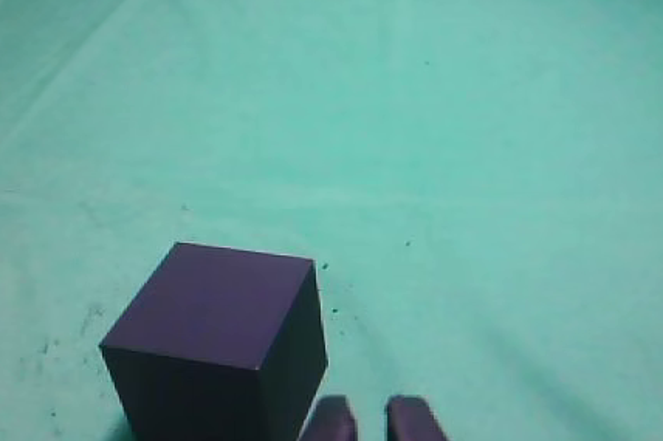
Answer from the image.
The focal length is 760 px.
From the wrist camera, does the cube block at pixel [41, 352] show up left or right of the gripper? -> left
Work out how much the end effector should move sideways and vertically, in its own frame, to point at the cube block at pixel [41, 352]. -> 13.0 cm to the left / 10.3 cm down
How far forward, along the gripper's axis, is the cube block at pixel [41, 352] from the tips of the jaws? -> 17.1 cm
